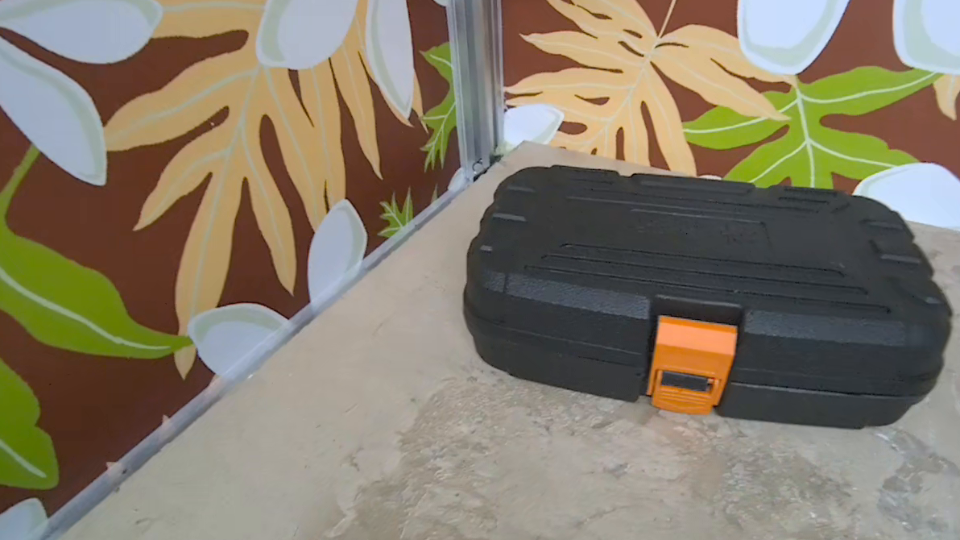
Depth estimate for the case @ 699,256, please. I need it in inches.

Its depth is about 11.0 inches.

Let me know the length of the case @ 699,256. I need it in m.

It comes to about 0.231 meters.

